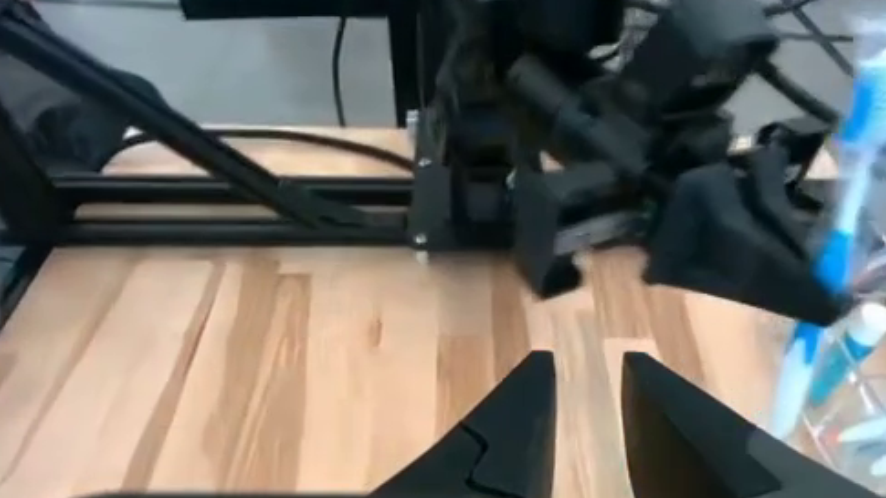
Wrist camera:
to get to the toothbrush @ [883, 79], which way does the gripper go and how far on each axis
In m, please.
right by 0.097 metres / up by 0.048 metres / forward by 0.096 metres

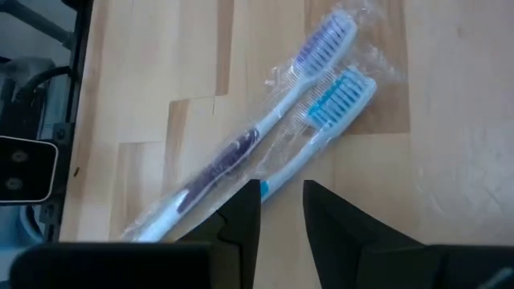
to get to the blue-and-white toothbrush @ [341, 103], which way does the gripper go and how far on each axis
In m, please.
right by 0.026 metres / up by 0.033 metres / forward by 0.017 metres

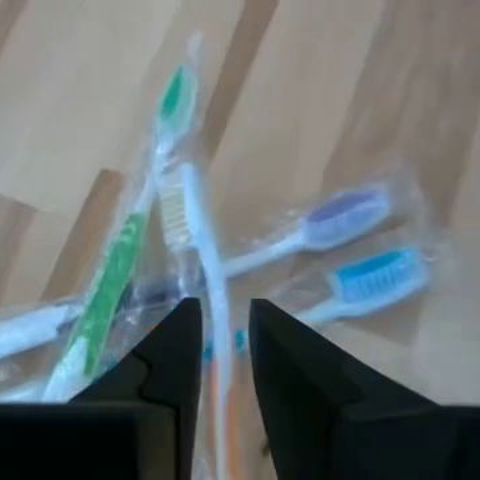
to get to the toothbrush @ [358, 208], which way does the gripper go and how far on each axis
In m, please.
right by 0.049 metres / up by 0.014 metres / forward by 0.047 metres

